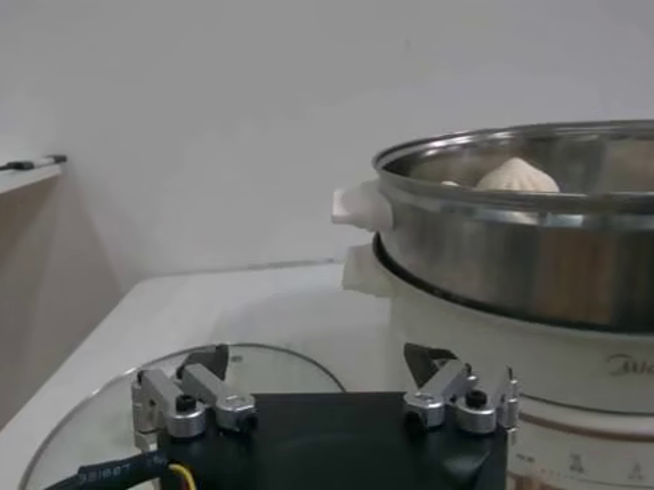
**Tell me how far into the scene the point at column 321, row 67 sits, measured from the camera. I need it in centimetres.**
It's 64.4 centimetres away.

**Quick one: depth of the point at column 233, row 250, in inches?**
29.5 inches.

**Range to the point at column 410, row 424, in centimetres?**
Around 15.6 centimetres.

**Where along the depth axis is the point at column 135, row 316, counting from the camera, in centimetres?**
The camera is 62.6 centimetres from the point at column 135, row 316.

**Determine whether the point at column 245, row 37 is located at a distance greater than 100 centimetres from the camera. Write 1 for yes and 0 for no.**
0

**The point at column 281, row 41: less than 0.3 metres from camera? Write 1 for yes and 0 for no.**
0

